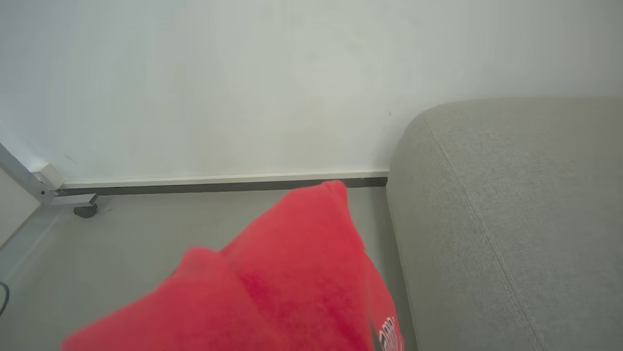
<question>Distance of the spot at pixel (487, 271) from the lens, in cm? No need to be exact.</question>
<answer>roughly 25 cm</answer>
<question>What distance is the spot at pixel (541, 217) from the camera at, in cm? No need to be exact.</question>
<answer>roughly 25 cm</answer>
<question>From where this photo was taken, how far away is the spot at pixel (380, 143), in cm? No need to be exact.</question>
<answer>roughly 67 cm</answer>
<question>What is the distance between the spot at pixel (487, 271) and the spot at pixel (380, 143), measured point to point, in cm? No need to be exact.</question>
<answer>roughly 47 cm</answer>
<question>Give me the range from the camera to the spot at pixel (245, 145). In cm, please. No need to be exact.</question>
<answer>roughly 70 cm</answer>
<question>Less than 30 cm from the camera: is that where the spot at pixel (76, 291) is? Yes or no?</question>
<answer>no</answer>
